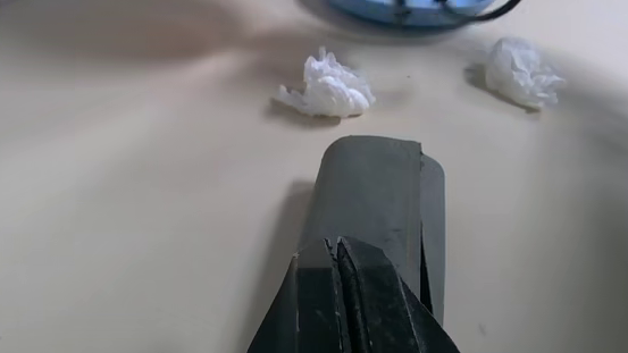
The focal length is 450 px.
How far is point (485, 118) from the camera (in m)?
0.32
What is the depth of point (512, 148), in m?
0.29
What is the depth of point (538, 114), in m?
0.32
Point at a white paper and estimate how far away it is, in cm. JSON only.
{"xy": [334, 93], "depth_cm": 28.8}
